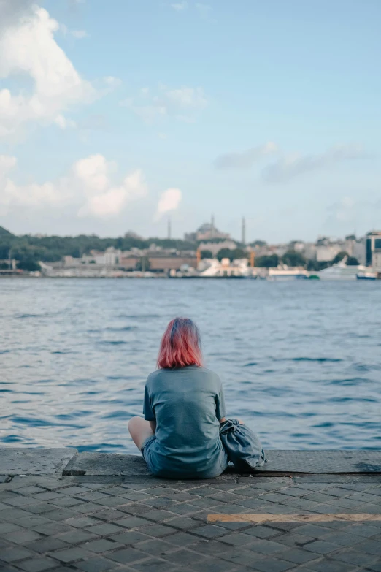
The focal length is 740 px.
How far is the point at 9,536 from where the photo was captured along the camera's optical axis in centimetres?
331

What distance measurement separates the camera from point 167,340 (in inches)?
174

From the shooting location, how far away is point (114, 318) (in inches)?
1391

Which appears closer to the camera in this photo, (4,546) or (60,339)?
(4,546)

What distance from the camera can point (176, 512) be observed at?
3.68 metres

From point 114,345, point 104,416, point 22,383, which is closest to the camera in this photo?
point 104,416

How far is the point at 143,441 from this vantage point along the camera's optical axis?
15.2 ft

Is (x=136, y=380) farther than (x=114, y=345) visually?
No

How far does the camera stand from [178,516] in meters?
3.61

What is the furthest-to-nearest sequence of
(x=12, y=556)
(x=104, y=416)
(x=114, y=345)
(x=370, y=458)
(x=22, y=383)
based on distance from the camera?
(x=114, y=345)
(x=22, y=383)
(x=104, y=416)
(x=370, y=458)
(x=12, y=556)

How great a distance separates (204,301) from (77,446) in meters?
51.0

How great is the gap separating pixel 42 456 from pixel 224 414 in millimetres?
1207

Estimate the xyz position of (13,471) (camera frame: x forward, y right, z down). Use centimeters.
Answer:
(439, -105, 110)

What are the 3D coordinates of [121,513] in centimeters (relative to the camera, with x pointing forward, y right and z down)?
(366, -34, 112)

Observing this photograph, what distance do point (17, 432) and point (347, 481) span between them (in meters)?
5.37

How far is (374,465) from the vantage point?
4.58 metres

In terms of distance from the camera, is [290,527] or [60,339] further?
[60,339]

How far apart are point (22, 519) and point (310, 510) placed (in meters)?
1.42

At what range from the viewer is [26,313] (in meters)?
37.0

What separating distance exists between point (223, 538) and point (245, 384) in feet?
34.6

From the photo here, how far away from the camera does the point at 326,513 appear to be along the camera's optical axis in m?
3.70

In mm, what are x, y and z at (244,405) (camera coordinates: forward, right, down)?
(11398, 835, 1827)

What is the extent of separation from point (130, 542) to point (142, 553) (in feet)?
0.49
